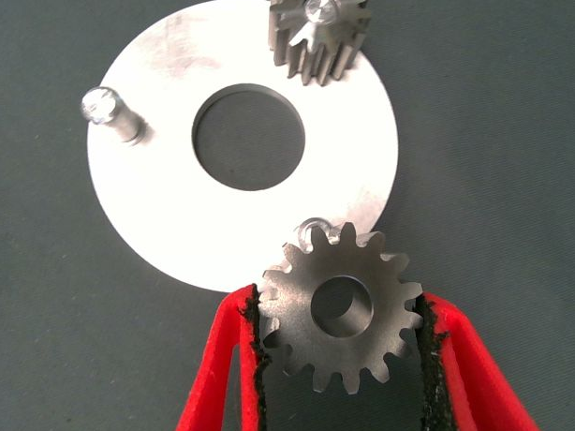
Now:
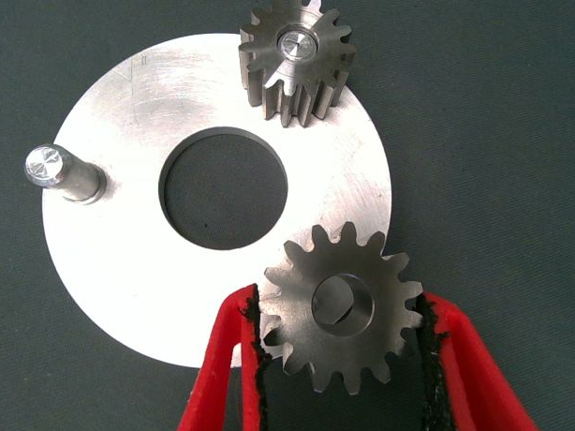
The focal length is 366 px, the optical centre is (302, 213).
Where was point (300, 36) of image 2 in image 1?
[323, 0]
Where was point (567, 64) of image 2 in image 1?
[560, 39]
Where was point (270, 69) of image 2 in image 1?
[296, 29]
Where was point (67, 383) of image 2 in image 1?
[110, 303]
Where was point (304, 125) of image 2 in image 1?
[322, 84]
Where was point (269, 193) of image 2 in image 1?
[288, 144]
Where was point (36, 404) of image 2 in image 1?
[83, 319]
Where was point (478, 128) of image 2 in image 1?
[476, 95]
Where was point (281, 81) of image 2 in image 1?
[305, 41]
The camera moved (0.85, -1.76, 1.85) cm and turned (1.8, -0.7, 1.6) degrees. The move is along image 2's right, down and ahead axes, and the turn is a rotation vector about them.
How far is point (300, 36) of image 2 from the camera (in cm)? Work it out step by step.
Match in image 1: (323, 0)
Lens distortion: small
Corrected for the turn = (323, 0) rotated by (-1.8, 0.7, -1.6) degrees = (321, 14)
Disparity in y = 14 − 36 = -22 px
Pixels from centre = 14 − 213 = -199 px
Depth = (focal length × move down − pixels from centre × move ahead) ÷ disparity = (366 × (-1.76) − (-199) × 1.85) ÷ (-22) = (-644.16 − (-368.15)) ÷ (-22) = -276.01 ÷ (-22) = 12.5 cm
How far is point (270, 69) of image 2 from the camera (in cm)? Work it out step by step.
Match in image 1: (296, 29)
Lens distortion: small
Corrected for the turn = (296, 29) rotated by (-1.8, 0.7, -1.6) degrees = (296, 43)
Disparity in x = 296 − 270 = 26 px
Pixels from centre = 296 − 302 = -6 px
Depth = (focal length × move right − pixels from centre × move ahead) ÷ disparity = (366 × 0.85 − (-6) × 1.85) ÷ 26 = (311.1 − (-11.1)) ÷ 26 = 322.2 ÷ 26 = 12.4 cm
